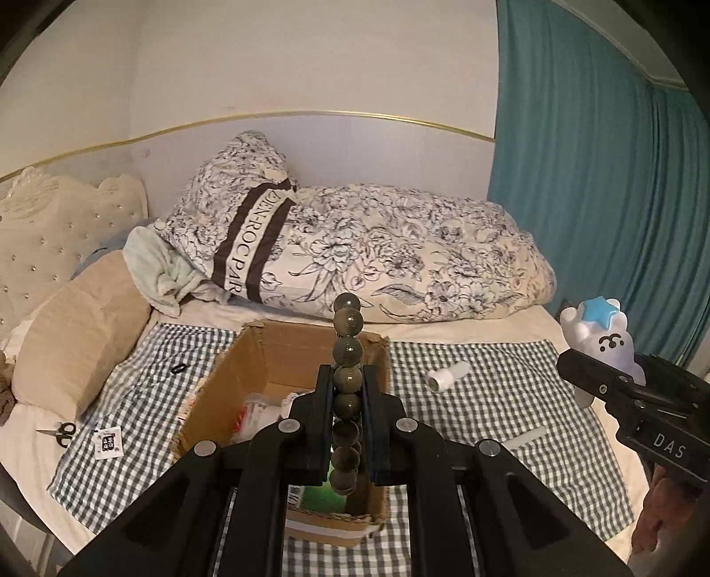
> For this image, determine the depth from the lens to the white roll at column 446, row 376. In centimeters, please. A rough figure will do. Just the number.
49
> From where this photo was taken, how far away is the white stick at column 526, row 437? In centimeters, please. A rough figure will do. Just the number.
38
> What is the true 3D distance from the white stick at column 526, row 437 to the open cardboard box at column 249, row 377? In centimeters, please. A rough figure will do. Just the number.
52
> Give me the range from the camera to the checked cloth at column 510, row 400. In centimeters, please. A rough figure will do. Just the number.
47
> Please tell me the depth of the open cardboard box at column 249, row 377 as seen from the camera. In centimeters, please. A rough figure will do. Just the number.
42
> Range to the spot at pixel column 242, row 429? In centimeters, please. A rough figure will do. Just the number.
35
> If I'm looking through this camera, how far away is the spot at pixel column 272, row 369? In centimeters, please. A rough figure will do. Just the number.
48
